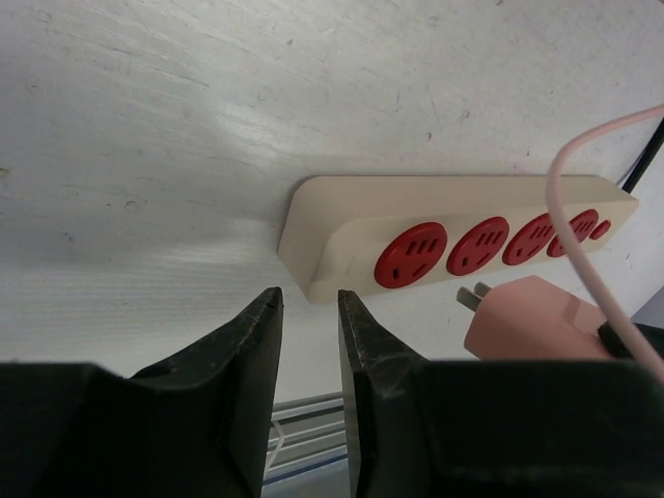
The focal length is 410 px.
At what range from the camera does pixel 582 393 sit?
0.033m

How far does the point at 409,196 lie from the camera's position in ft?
0.554

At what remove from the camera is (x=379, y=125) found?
6.42 inches

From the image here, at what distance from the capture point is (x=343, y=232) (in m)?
0.147

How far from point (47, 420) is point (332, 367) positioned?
24.7 centimetres

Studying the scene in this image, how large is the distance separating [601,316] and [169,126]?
0.478 feet

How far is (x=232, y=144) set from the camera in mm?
138

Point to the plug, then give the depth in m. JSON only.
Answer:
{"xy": [529, 324], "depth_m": 0.125}

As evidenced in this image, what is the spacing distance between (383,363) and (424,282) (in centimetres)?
12.6

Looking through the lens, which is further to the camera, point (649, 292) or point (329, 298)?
point (649, 292)

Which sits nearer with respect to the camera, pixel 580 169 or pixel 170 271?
pixel 170 271

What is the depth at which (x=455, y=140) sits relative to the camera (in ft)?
0.626

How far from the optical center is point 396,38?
0.143 metres

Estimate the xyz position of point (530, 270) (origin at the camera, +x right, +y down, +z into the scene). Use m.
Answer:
(0.168, 0.014, 0.329)

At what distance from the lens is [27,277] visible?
132 millimetres

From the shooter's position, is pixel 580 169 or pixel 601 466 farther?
pixel 580 169

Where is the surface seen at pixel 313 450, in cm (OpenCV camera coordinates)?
(-0.9, 17.3, 35.5)

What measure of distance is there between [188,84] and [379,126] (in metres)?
0.076
